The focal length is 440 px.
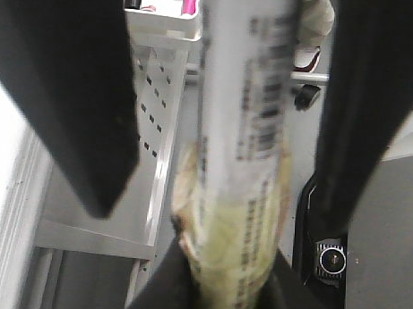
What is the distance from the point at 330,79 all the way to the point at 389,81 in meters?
0.011

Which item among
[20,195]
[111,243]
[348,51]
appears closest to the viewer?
[348,51]

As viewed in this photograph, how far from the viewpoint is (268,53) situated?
2.50 inches

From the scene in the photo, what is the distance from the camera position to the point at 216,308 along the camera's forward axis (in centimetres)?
9.4

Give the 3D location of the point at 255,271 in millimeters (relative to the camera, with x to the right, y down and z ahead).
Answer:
(10, 23, 89)

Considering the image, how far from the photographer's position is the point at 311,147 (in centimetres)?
108.9

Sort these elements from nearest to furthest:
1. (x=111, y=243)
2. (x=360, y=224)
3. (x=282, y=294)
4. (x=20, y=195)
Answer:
(x=282, y=294) < (x=20, y=195) < (x=111, y=243) < (x=360, y=224)

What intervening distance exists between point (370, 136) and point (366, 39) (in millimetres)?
16

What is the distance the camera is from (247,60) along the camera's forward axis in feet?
0.210

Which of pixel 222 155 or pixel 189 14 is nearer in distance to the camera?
pixel 222 155

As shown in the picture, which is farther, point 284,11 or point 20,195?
point 20,195

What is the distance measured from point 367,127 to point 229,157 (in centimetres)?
2.2

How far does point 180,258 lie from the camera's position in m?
0.099

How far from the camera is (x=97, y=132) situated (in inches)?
2.99

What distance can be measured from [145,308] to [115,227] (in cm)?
44.2

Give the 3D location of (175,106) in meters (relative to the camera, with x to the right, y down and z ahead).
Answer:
(-0.048, -0.077, 0.698)

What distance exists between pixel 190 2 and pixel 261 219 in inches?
15.45

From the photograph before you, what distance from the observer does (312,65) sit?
3.638 feet

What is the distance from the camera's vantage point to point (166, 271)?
0.308 feet

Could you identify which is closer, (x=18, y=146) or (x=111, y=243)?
(x=18, y=146)

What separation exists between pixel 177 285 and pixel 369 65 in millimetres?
55

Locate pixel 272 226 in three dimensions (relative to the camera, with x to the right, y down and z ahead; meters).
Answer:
(0.013, 0.014, 0.085)

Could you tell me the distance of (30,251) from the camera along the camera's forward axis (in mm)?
241
